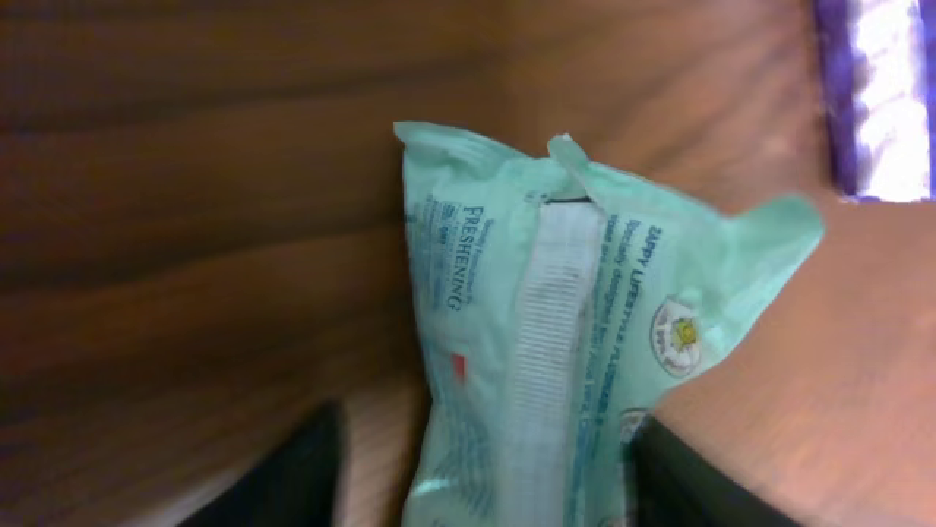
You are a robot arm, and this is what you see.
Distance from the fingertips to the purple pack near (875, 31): 26.2cm.
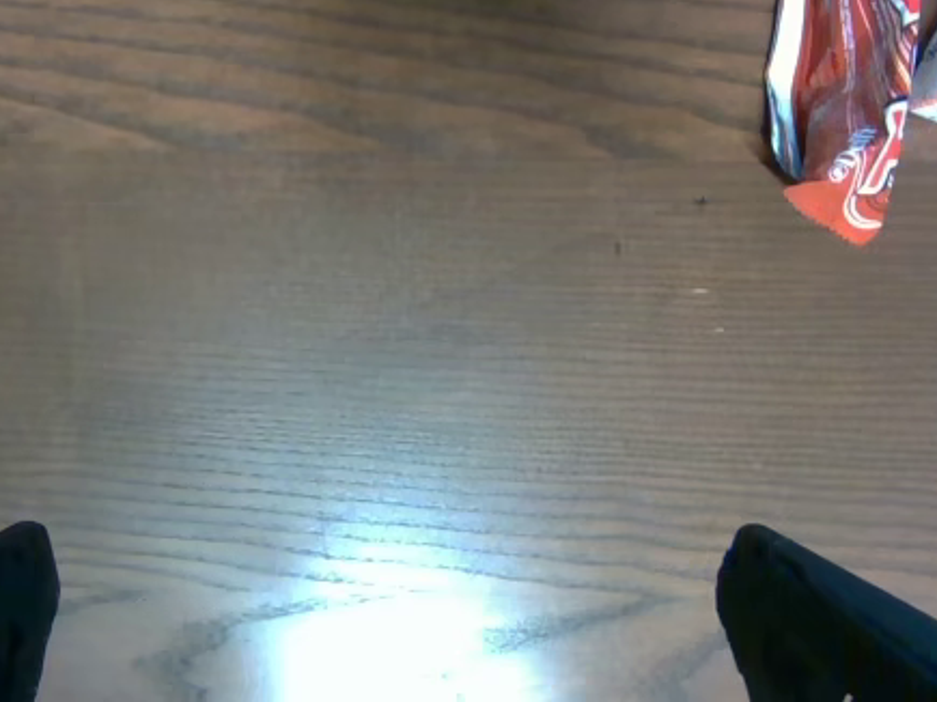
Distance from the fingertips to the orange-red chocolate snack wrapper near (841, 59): 28.3cm.
